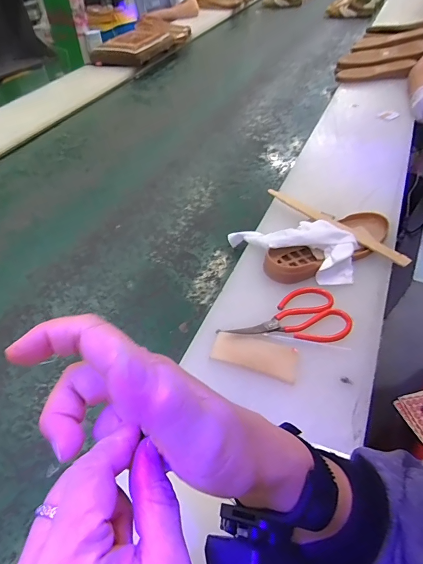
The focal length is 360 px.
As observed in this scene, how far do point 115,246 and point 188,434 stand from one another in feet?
2.24

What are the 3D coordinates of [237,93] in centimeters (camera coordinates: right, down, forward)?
(9.4, -73.0, 143.7)

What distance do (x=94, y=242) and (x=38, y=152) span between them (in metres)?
0.55

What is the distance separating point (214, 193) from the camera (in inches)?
36.72

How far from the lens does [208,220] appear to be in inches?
32.71

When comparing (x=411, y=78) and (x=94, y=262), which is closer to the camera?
(x=94, y=262)

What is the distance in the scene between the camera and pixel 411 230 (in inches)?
41.67

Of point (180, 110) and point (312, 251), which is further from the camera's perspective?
point (180, 110)

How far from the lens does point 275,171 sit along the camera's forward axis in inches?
39.46

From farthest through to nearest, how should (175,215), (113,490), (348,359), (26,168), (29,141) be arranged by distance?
(29,141), (26,168), (175,215), (348,359), (113,490)

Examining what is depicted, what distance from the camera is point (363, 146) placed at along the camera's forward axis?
0.98 metres

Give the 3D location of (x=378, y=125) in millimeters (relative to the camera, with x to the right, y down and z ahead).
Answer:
(468, -441, 1086)

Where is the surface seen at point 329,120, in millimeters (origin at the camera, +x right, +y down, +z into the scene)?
(346, -477, 1124)

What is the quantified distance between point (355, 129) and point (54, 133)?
963 millimetres

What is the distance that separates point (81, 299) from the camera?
0.67m

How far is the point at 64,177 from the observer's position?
1.00m

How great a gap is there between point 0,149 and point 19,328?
75.4cm

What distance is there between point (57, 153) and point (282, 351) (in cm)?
98.6

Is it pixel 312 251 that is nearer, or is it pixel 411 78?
pixel 312 251

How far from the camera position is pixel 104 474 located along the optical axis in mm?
141

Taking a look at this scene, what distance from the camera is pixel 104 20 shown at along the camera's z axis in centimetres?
203.9

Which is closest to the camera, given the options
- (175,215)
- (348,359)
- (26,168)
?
(348,359)

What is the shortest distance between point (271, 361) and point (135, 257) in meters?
0.39
